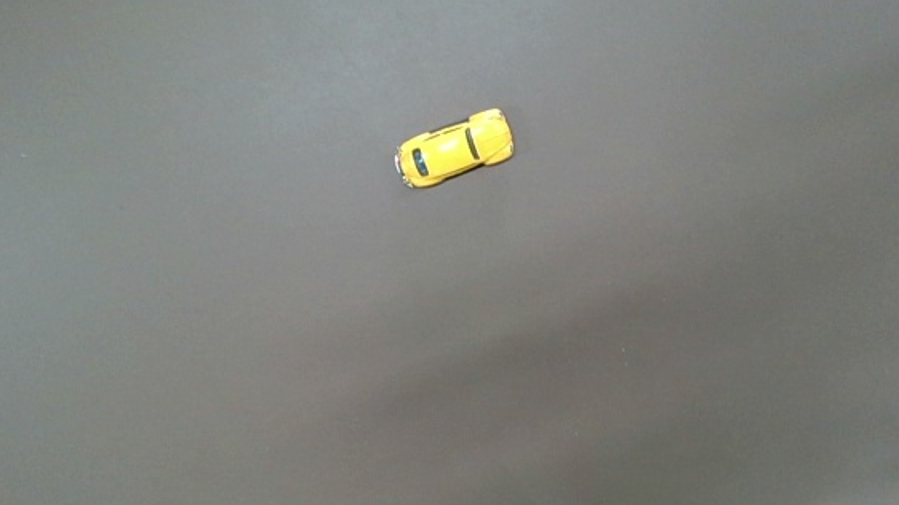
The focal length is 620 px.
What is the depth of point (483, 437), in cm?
66.3
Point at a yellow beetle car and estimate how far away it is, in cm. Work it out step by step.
Position in the image: (445, 152)
Edges: (398, 168), (510, 130)
Size in pixels = sqrt((510 - 398)^2 + (168 - 130)^2) = 118 px
Physical size: about 11.0 cm
Depth = focal length * physical size / size in pixels = 620 * 11.0 / 118 = 57.8 cm
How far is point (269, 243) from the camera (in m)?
0.609
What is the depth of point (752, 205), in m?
0.604
